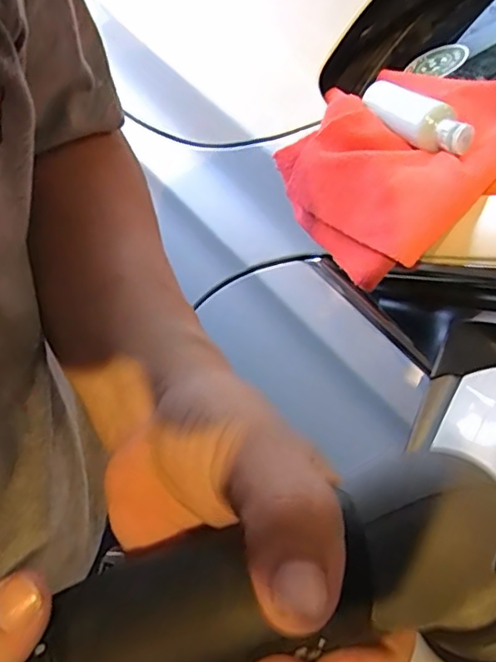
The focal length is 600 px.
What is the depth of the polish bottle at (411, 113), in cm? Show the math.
Opposite edges: (361, 99), (472, 140)
Real size: about 9.8 cm
Size in pixels = sqrt((472 - 361)^2 + (140 - 99)^2) = 118 px
Distance from the camera = focal length * real size / size in pixels = 600 * 9.8 / 118 = 49.8 cm
